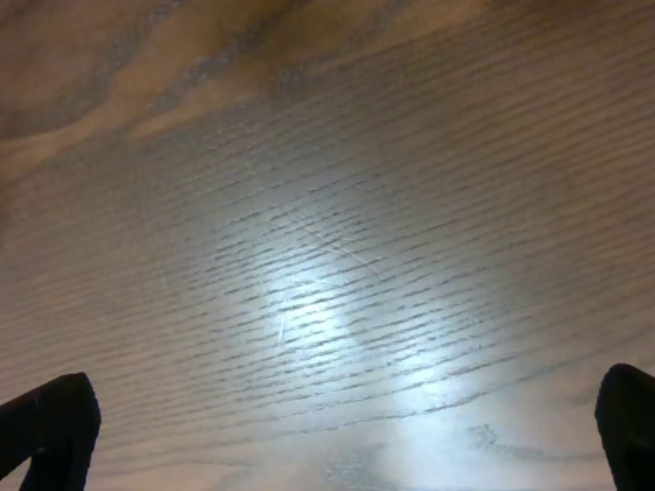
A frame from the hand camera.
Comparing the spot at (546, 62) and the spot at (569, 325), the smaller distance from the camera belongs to the spot at (546, 62).
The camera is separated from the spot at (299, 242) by 0.189 m.
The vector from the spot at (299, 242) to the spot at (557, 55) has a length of 0.119 m.
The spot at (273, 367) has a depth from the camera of 0.219 m.
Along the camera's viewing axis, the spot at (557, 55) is 0.147 m out.
